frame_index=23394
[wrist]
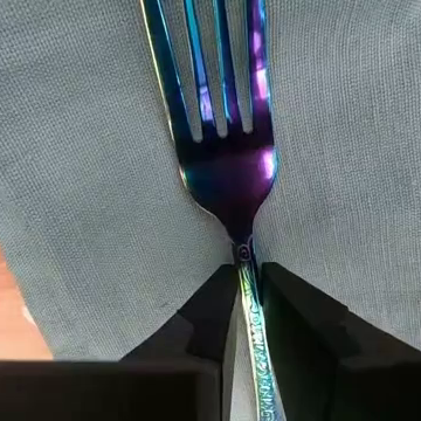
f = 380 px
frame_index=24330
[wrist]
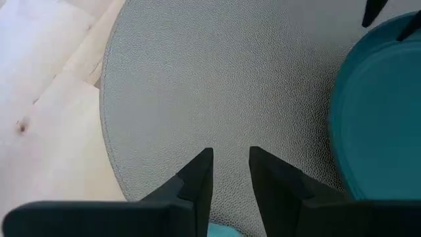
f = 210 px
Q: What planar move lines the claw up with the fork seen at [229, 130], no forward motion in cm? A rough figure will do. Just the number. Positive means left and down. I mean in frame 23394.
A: [+1, -4]
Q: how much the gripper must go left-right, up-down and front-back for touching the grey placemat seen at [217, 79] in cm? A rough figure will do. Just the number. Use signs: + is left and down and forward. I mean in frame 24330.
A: [+1, -3, +10]
